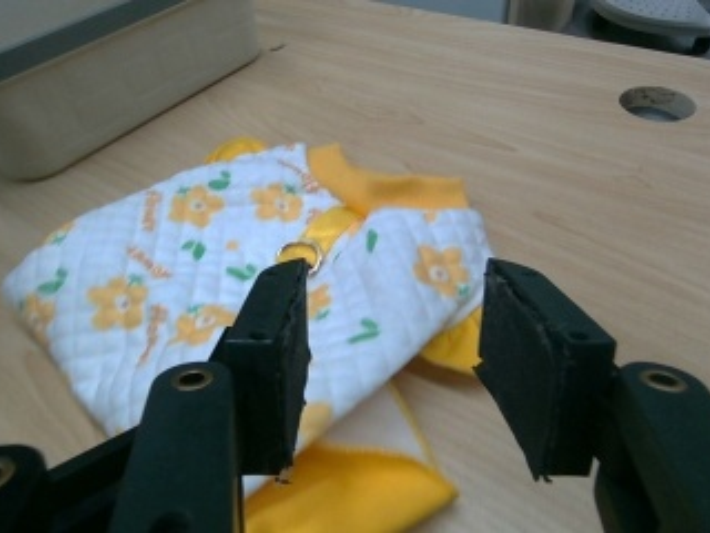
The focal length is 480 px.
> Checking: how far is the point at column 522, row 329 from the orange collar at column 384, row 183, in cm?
19.3 cm
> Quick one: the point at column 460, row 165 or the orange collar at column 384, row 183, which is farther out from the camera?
The point at column 460, row 165
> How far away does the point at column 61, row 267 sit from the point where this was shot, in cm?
23.0 cm
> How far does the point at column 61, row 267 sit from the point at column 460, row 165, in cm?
23.6 cm
